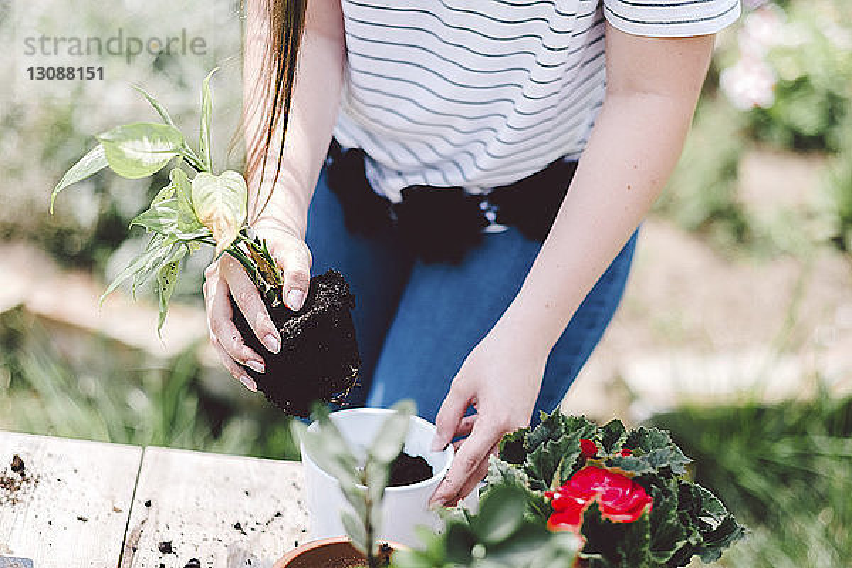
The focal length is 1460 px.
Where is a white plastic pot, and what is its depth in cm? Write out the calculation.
Location: (396, 499)
Edges: (306, 487), (476, 492)
Span in the image = √((476 - 306)² + (492 - 487)²) = 170 px
Actual span ≈ 14.8 cm
Distance = focal length · actual span / span in the image = 1460 · 14.8 / 170 = 127.1 cm
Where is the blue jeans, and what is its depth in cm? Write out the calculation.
Location: (443, 307)
Edges: (313, 270), (599, 335)
Span in the image = √((599 - 313)² + (335 - 270)²) = 293 px
Actual span ≈ 32.4 cm
Distance = focal length · actual span / span in the image = 1460 · 32.4 / 293 = 161.4 cm
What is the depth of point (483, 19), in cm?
141.5
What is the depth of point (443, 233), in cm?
160.0
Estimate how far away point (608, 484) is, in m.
1.118
